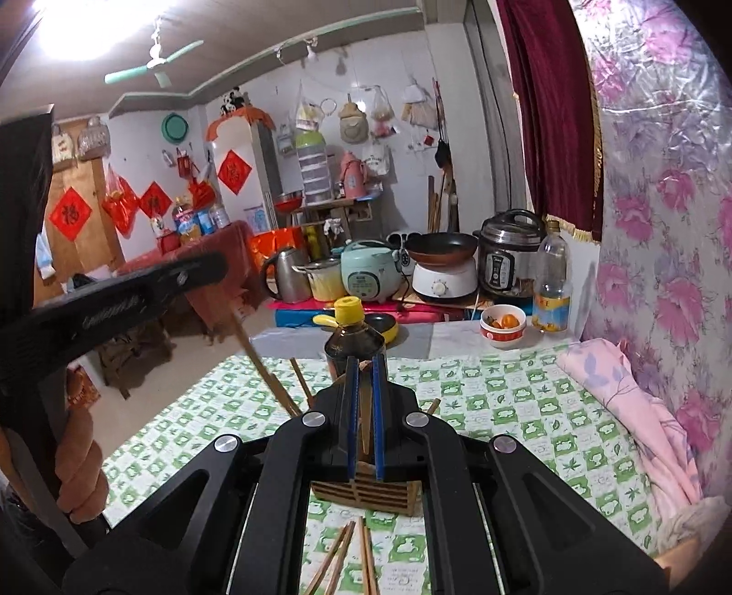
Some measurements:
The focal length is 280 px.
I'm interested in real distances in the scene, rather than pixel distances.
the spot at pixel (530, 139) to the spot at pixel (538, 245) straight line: 39.3 centimetres
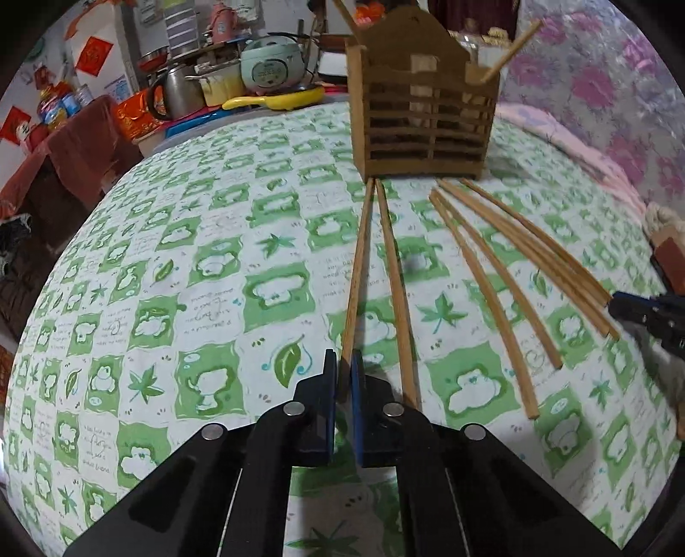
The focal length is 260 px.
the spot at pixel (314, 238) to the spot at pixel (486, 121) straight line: 22.0 centimetres
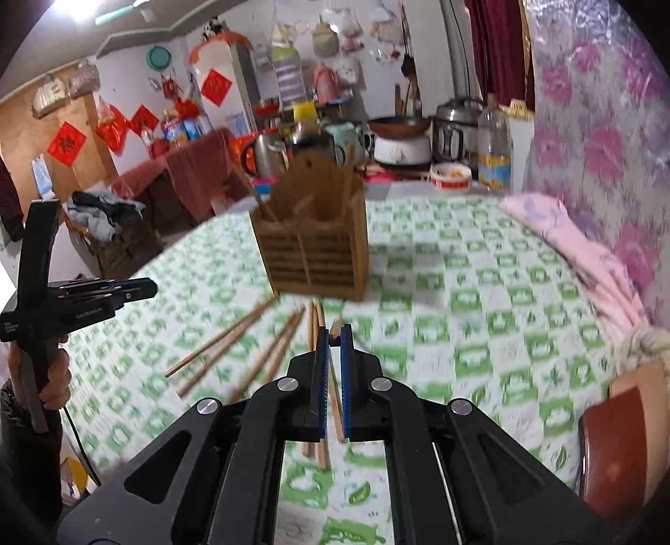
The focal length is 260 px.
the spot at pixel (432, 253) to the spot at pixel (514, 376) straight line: 25.5 centimetres
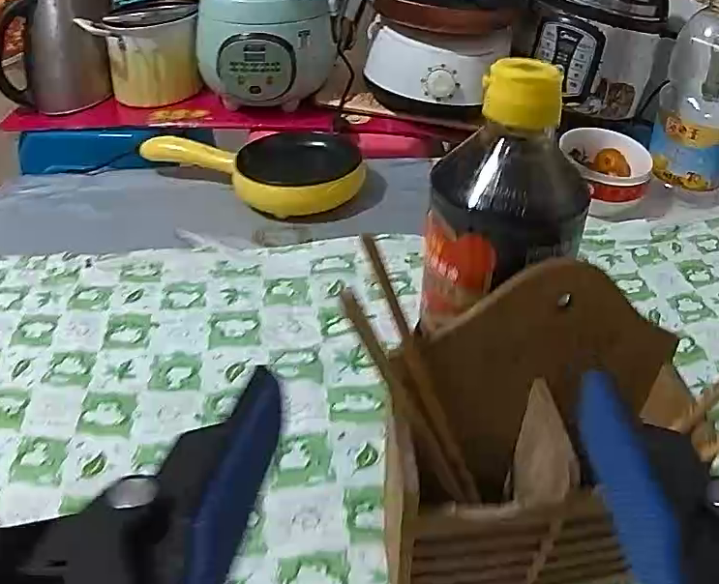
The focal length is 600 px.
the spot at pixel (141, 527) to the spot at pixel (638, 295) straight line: 54.5 centimetres
